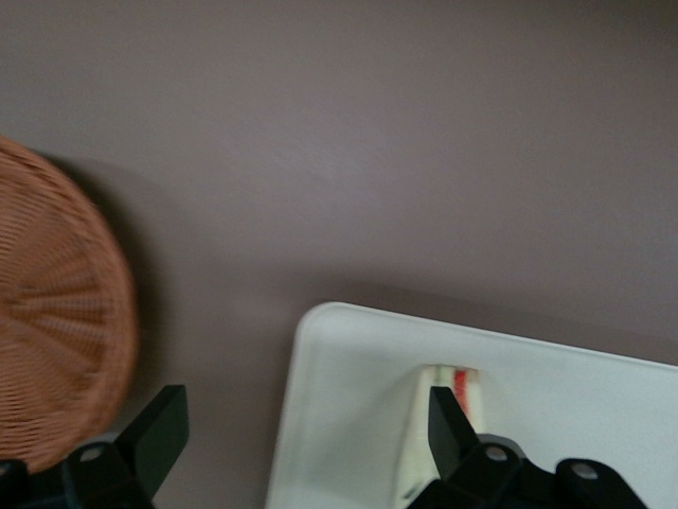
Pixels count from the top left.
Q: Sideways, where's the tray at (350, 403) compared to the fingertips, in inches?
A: Right 0.8in
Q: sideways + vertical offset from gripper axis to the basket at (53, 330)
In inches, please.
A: Left 9.5in / down 1.7in
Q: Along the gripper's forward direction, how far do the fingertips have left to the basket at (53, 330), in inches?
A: Around 7.6in
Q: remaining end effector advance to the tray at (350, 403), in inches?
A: Around 7.1in
